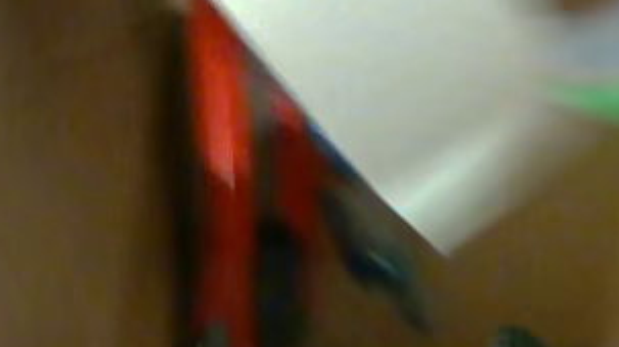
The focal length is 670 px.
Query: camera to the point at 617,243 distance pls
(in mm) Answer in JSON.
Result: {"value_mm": 167}
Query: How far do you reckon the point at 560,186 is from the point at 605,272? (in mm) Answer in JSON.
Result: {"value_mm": 29}
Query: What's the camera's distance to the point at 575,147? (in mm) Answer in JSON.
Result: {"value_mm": 158}
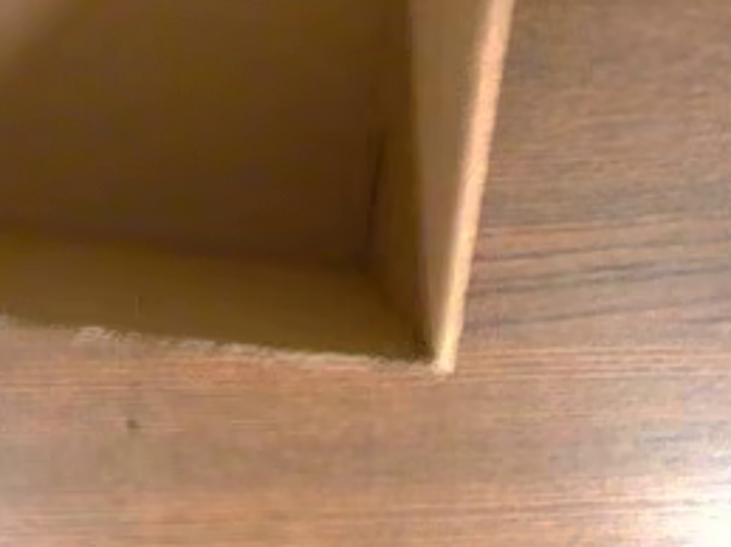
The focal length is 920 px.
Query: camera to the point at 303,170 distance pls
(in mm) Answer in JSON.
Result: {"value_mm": 273}
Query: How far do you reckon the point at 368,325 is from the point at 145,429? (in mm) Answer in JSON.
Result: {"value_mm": 103}
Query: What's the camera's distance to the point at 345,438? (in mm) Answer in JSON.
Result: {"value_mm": 293}
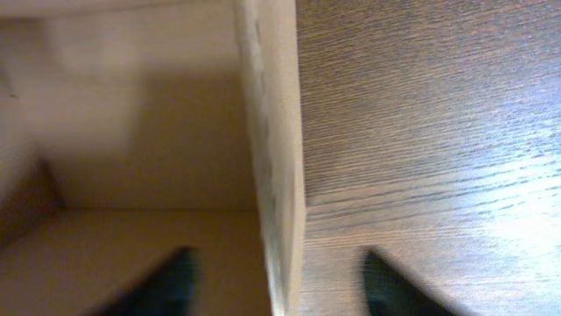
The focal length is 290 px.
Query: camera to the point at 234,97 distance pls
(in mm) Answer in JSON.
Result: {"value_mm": 163}
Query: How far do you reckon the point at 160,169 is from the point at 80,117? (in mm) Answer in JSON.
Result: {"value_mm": 60}
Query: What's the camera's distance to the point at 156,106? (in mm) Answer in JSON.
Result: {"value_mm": 171}
